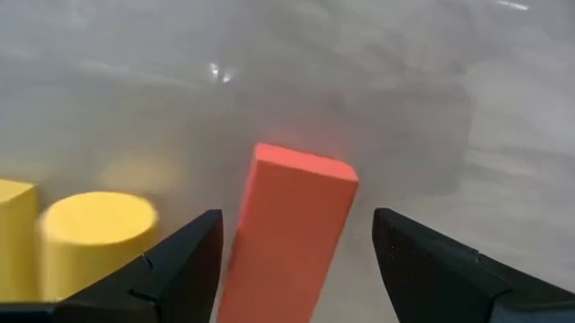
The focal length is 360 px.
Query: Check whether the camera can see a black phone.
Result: no
